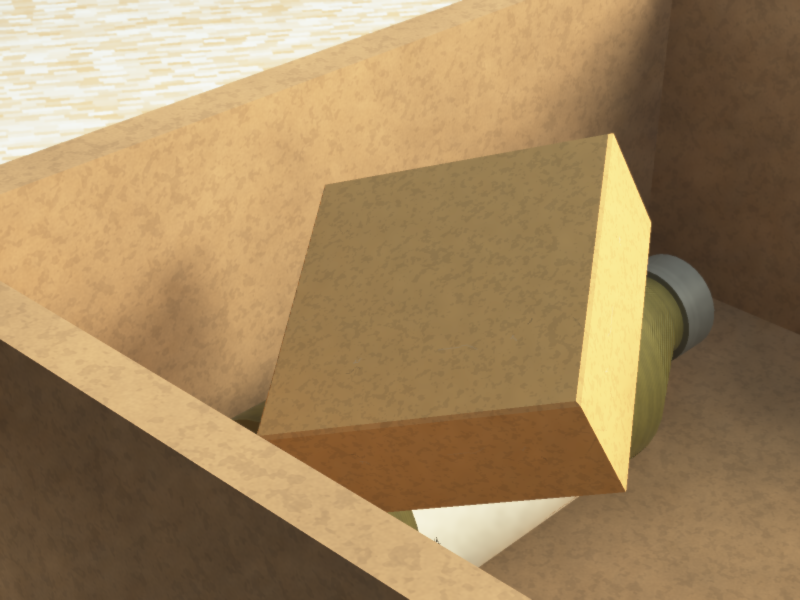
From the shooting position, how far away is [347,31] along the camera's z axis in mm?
2471

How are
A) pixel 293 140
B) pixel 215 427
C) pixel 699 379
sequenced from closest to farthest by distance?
pixel 215 427 < pixel 293 140 < pixel 699 379

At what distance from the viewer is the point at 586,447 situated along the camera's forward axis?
0.309 meters

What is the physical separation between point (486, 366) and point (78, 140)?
4.55 inches

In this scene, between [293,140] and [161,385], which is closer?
[161,385]

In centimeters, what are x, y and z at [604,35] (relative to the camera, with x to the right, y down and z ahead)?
(6.3, -8.1, 49.0)

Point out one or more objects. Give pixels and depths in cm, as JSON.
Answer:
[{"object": "box", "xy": [469, 331], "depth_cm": 32.2}]

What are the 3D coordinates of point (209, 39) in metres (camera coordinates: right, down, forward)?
(-0.290, -0.397, 2.429)

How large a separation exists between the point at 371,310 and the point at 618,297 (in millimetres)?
52

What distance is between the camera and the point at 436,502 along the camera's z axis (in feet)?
1.094

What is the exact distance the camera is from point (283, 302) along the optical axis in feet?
1.389

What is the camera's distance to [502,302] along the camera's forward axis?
1.063ft

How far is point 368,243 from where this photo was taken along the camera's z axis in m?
0.352

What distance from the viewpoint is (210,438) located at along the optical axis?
265mm

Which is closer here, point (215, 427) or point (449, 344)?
point (215, 427)

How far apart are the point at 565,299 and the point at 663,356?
0.395ft

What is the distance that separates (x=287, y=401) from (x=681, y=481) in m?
0.164

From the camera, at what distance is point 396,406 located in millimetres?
317
